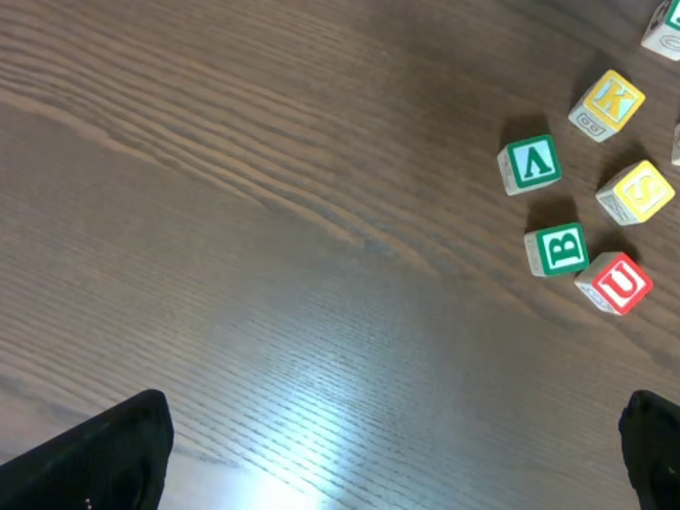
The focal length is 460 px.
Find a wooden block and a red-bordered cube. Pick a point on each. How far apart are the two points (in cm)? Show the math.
Wooden block: pixel (609, 104), depth ≈ 29.7 cm
Red-bordered cube: pixel (612, 282), depth ≈ 29.5 cm
Offset in the image plane ≈ 11.6 cm
Depth offset = 29.7 - 29.5 = 0.2 cm
Distance = √(offset in the image plane² + depth offset²) = √(11.6² + 0.2²) = 11.6 cm
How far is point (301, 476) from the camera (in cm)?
32.9
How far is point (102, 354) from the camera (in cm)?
33.4
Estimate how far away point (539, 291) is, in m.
0.327
